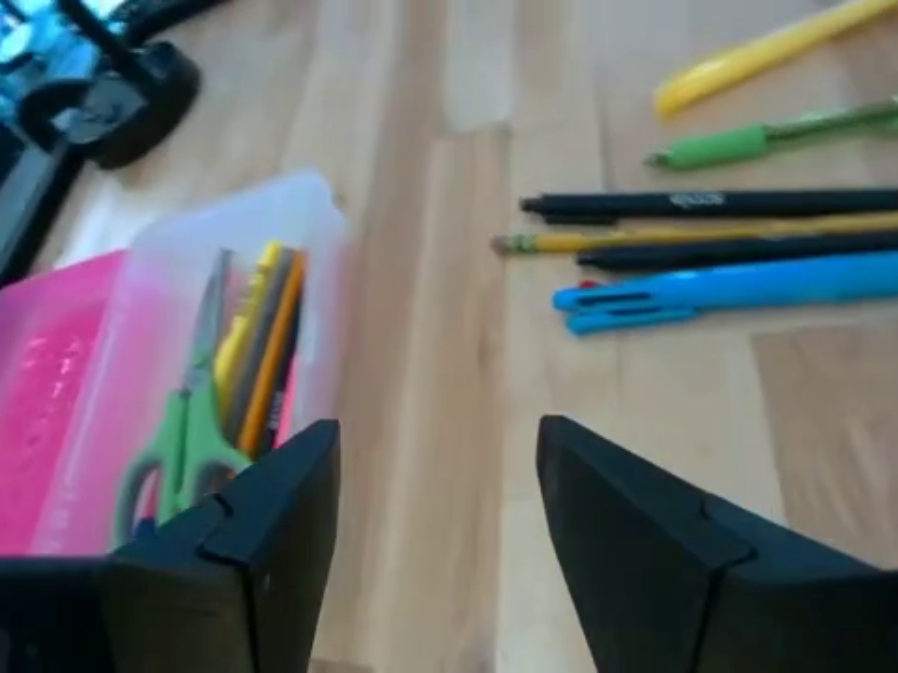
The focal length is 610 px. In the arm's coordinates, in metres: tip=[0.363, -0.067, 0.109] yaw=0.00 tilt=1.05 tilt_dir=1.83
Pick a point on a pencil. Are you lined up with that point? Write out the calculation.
Pencil: pixel (519, 243)
Going straight down, the gripper lands at: (570, 600)
Gap right in the picture ≈ 0.006 m, after correcting for the viewing angle (in raw pixels, the point is left of the landing spot)
Gap up in the picture ≈ 0.147 m
Picture right, in the arm's axes = (cos(yaw), sin(yaw)) = (cos(0.00), sin(0.00)) = (1.000, 0.000)
Picture up, in the arm's axes = (-sin(yaw), cos(yaw)) = (0.000, 1.000)
Move = gap right × picture right + gap up × picture up = 0.006 × (1.000, 0.000) + 0.147 × (0.000, 1.000) = (0.006, 0.147) m
Goal = tip + move = (0.363, -0.067) + (0.006, 0.147) = (0.369, 0.080) m
Length of the move = √(0.006² + 0.147²) = 0.147 m
Lined up (within 0.02 m)? 0.147 ≥ 0.02, so no
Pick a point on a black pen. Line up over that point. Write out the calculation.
Black pen: pixel (567, 208)
Going straight down, the gripper lands at: (570, 600)
Gap right in the picture ≈ 0.030 m
Gap up in the picture ≈ 0.155 m
Picture right, in the arm's axes = (cos(yaw), sin(yaw)) = (cos(0.00), sin(0.00)) = (1.000, 0.000)
Picture up, in the arm's axes = (-sin(yaw), cos(yaw)) = (0.000, 1.000)
Move = gap right × picture right + gap up × picture up = 0.030 × (1.000, 0.000) + 0.155 × (0.000, 1.000) = (0.030, 0.155) m
Goal = tip + move = (0.363, -0.067) + (0.030, 0.155) = (0.393, 0.088) m
Length of the move = √(0.030² + 0.155²) = 0.158 m
Lined up already (within 0.02 m)? 0.158 ≥ 0.02, so no
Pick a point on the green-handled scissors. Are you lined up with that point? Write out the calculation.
Green-handled scissors: pixel (189, 449)
Going straight down, the gripper lands at: (570, 600)
Gap right in the picture ≈ -0.149 m
Gap up in the picture ≈ 0.074 m
Picture right, in the arm's axes = (cos(yaw), sin(yaw)) = (cos(0.00), sin(0.00)) = (1.000, 0.000)
Picture up, in the arm's axes = (-sin(yaw), cos(yaw)) = (0.000, 1.000)
Move = gap right × picture right + gap up × picture up = -0.149 × (1.000, 0.000) + 0.074 × (0.000, 1.000) = (-0.149, 0.074) m
Goal = tip + move = (0.363, -0.067) + (-0.149, 0.074) = (0.214, 0.007) m
Length of the move = √((-0.149)² + 0.074²) = 0.166 m
Lined up (within 0.02 m)? 0.166 ≥ 0.02, so no
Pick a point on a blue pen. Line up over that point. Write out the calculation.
Blue pen: pixel (668, 298)
Going straight down, the gripper lands at: (570, 600)
Gap right in the picture ≈ 0.056 m
Gap up in the picture ≈ 0.094 m
Picture right, in the arm's axes = (cos(yaw), sin(yaw)) = (cos(0.00), sin(0.00)) = (1.000, 0.000)
Picture up, in the arm's axes = (-sin(yaw), cos(yaw)) = (0.000, 1.000)
Move = gap right × picture right + gap up × picture up = 0.056 × (1.000, 0.000) + 0.094 × (0.000, 1.000) = (0.056, 0.094) m
Goal = tip + move = (0.363, -0.067) + (0.056, 0.094) = (0.419, 0.027) m
Length of the move = √(0.056² + 0.094²) = 0.109 m
Lined up already (within 0.02 m)? 0.109 ≥ 0.02, so no
